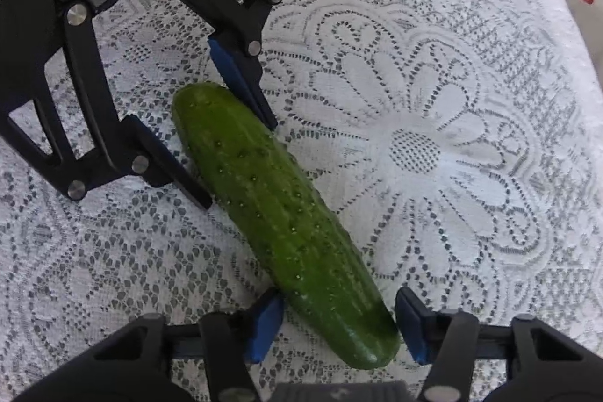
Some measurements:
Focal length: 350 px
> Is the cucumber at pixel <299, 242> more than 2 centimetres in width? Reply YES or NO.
YES.
